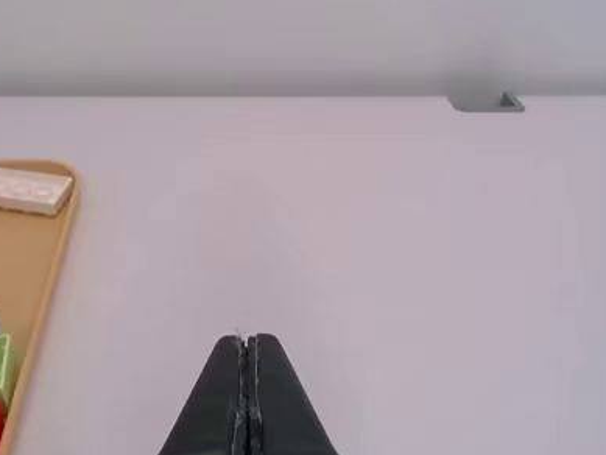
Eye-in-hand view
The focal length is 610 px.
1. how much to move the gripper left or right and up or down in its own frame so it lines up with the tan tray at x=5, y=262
0.145 metres left, 0.155 metres down
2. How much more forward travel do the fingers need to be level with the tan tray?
Roughly 0.237 metres
